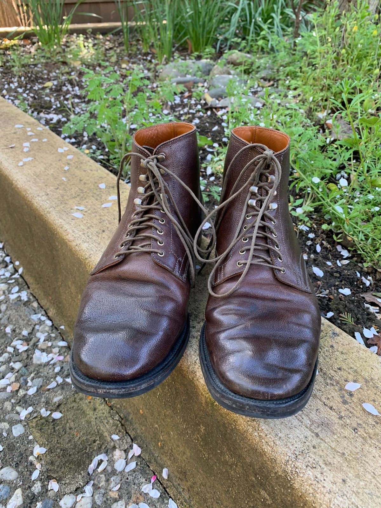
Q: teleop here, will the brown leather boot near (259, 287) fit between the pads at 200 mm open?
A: yes
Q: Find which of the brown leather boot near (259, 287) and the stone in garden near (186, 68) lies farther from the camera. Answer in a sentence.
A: Out of the brown leather boot near (259, 287) and the stone in garden near (186, 68), the one further from the camera is the stone in garden.
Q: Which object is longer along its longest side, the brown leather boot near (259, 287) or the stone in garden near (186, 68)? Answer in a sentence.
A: Measured along its longest side, the larger of the brown leather boot near (259, 287) and the stone in garden near (186, 68) is the brown leather boot.
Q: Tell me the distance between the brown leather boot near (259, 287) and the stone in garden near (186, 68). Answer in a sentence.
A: The brown leather boot near (259, 287) and the stone in garden near (186, 68) are 1013 mm apart.
